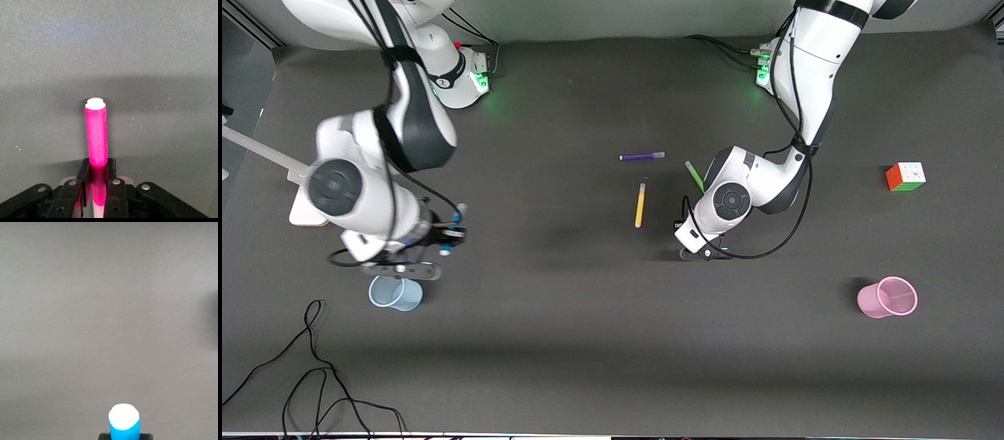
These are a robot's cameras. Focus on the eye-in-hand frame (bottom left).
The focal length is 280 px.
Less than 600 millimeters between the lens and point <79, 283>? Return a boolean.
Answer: true
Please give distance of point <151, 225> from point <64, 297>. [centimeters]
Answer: 15.5 centimeters
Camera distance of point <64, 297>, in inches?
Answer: 15.8 inches
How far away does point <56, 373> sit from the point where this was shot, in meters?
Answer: 0.416 meters
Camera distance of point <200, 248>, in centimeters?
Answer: 39.4 centimeters
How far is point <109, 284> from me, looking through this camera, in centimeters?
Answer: 40.0 centimeters
